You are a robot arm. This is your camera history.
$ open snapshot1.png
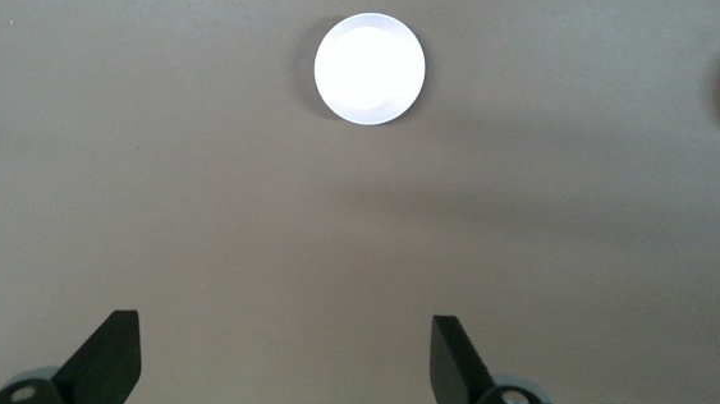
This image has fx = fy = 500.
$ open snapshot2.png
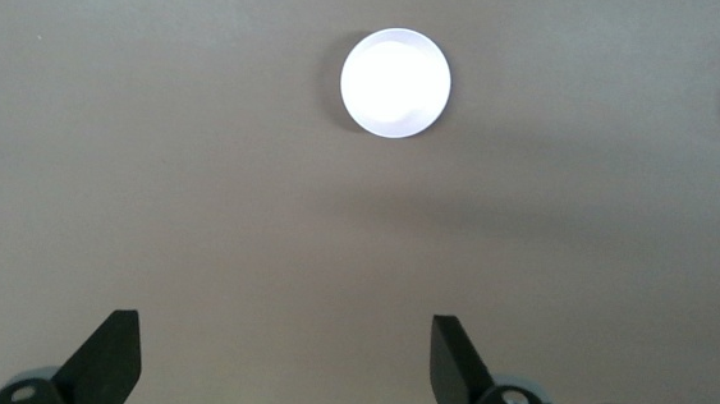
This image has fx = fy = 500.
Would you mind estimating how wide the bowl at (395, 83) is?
approx. 124 millimeters
